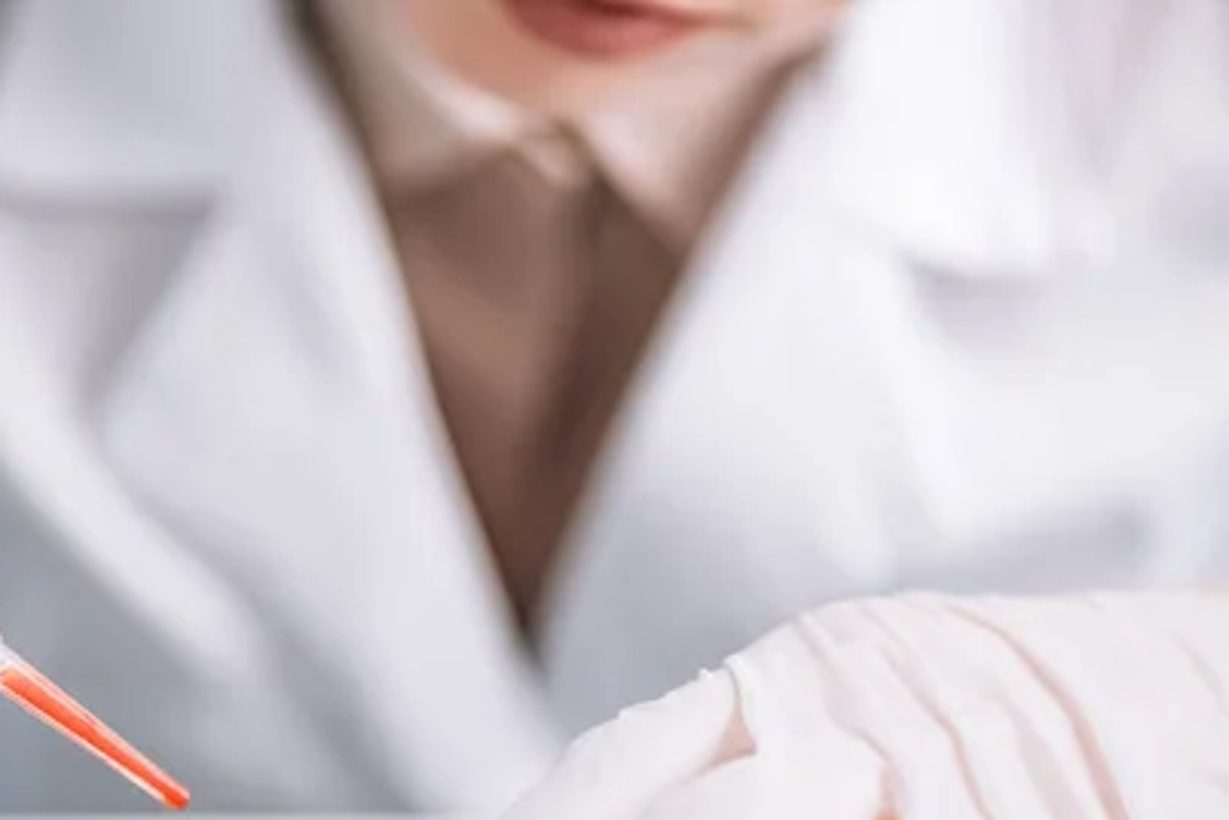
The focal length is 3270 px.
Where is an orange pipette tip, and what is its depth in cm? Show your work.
Pixel: (90, 732)
Opposite edges: (4, 671), (188, 806)
Size in the image = sqrt((188 - 4)**2 + (806 - 671)**2) = 228 px
True size ~ 3.8 cm
Depth = focal length * true size / size in the image = 3270 * 3.8 / 228 = 54.5 cm
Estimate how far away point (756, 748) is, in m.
0.534
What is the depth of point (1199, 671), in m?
0.595
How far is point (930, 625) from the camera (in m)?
0.580
